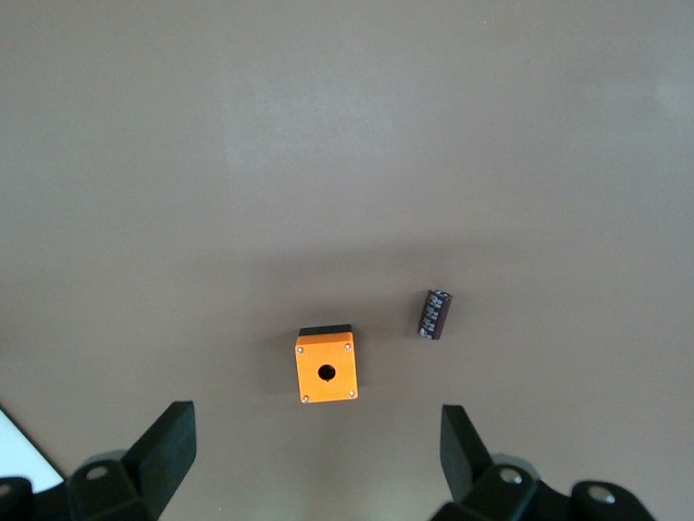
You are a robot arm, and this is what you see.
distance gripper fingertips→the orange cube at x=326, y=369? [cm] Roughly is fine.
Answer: around 38 cm
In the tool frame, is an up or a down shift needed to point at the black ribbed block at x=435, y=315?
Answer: down
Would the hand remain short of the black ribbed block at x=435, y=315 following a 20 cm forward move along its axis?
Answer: yes
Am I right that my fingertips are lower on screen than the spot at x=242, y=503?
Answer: no
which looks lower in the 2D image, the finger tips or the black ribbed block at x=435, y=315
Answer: the finger tips
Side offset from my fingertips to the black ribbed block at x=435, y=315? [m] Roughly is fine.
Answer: 0.13 m right
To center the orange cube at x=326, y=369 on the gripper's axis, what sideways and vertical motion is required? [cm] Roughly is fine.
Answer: 1 cm left; 12 cm down
